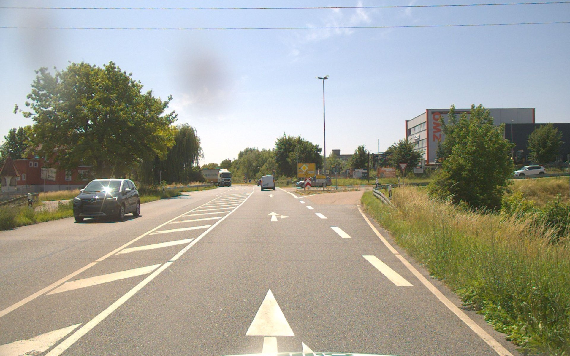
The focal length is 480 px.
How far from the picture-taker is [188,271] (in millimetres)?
8000

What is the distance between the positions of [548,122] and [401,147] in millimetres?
24285

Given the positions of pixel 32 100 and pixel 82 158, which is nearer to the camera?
pixel 82 158

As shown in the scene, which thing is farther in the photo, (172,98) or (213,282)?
(172,98)

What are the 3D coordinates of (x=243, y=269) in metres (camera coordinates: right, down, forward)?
(-0.80, 1.55, 8.29)

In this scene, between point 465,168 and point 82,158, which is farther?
point 465,168

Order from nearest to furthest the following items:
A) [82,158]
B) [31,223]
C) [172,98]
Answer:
[31,223]
[82,158]
[172,98]

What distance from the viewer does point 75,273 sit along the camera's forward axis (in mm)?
7833

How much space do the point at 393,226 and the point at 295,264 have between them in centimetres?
525

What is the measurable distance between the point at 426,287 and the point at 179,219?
43.8 ft

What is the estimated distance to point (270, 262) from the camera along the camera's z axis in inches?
348

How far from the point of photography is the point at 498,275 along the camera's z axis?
210 inches

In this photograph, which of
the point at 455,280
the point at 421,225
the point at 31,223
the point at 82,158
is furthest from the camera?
the point at 82,158

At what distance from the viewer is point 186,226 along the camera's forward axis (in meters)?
15.7

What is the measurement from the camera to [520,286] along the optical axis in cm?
503

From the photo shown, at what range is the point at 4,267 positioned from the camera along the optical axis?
28.0 ft

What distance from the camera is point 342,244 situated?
37.5ft

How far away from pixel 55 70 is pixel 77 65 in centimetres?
205

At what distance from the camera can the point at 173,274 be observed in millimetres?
7824

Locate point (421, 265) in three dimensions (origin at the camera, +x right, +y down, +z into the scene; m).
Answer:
(2.36, 1.54, 8.56)

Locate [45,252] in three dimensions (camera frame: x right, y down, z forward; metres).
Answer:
(-5.04, 1.53, 9.90)

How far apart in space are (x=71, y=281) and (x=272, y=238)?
5942 mm

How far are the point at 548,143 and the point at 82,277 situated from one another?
83.4 metres
